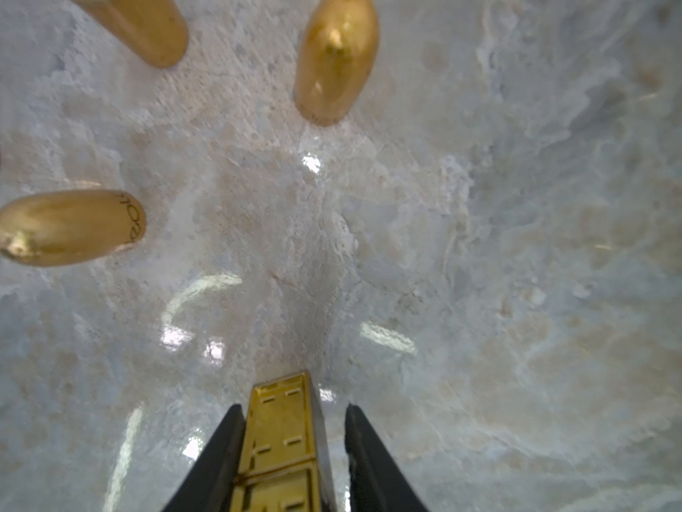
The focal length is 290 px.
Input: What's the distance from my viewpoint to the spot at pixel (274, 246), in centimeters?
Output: 9.8 cm
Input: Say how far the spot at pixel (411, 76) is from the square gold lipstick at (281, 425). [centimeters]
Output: 10.9 cm
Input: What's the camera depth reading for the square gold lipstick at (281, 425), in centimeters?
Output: 8.3 cm
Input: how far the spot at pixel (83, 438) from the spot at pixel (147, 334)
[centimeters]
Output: 5.0 cm
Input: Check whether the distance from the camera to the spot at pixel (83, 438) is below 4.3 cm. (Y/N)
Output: N
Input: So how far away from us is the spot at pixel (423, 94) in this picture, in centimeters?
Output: 9.8 cm
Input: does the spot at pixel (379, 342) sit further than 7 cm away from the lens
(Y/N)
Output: Y
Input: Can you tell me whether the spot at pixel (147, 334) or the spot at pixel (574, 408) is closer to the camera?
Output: the spot at pixel (147, 334)
